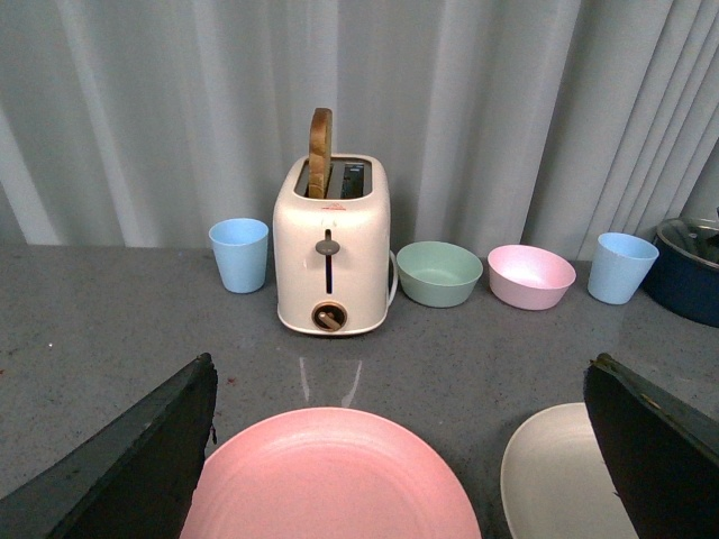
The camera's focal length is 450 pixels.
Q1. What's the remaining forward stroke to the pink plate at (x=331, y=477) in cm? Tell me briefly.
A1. Around 17.0 cm to go.

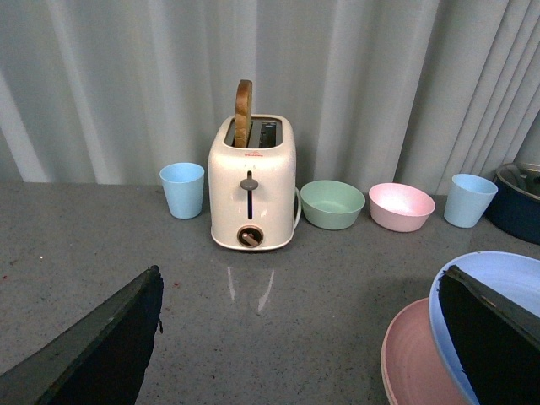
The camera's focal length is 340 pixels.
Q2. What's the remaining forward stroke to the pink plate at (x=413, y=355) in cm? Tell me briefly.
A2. Around 16.9 cm to go.

